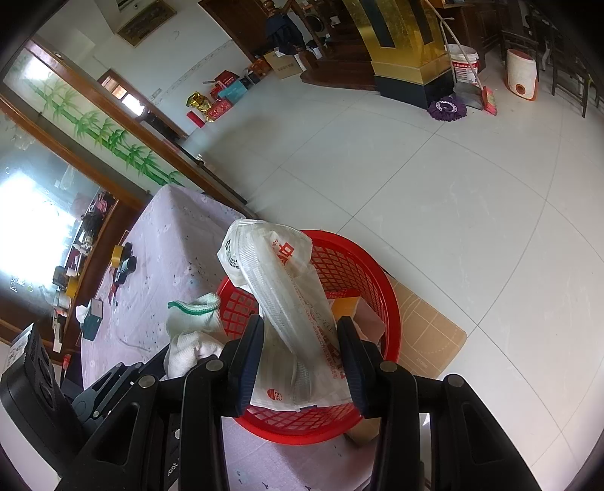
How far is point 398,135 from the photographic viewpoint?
1208 mm

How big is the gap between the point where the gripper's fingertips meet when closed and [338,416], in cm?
10.1

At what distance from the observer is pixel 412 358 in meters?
0.282

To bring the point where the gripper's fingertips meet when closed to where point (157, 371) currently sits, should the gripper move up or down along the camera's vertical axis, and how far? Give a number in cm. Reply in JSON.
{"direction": "down", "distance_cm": 5.4}

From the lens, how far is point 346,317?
106mm

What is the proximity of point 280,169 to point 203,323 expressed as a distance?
160.5 cm

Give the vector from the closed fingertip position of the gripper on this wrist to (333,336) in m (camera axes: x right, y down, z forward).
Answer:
(0.016, -0.001, -0.024)

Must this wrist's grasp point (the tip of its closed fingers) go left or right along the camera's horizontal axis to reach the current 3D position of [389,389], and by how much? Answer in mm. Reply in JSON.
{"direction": "right", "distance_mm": 29}

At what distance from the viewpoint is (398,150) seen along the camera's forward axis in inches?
45.93

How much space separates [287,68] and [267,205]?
2.419 m

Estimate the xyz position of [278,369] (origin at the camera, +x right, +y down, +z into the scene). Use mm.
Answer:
(-9, 54, 106)

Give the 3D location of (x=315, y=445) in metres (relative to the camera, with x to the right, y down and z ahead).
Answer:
(0.021, 0.216, 0.209)

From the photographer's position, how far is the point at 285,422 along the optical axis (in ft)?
0.604

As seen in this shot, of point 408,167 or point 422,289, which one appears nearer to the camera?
point 422,289

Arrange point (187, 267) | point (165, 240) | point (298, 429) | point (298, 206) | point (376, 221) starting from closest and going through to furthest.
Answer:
point (298, 429), point (187, 267), point (165, 240), point (376, 221), point (298, 206)

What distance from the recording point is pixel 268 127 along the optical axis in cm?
202.0

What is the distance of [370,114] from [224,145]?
172.6 centimetres

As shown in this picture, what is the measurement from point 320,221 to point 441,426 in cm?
122.7

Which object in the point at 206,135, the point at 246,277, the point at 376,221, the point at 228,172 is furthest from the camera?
the point at 206,135

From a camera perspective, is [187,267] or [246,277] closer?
[246,277]

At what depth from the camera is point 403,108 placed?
127.8 centimetres

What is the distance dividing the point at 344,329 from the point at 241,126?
289.3 centimetres

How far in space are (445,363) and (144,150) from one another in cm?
122.3

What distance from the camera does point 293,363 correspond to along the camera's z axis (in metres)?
0.105

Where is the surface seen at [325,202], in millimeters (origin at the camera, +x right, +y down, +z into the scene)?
(160, -333, 1275)

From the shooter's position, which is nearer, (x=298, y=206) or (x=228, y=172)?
(x=298, y=206)

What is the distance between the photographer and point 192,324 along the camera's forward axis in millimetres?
176
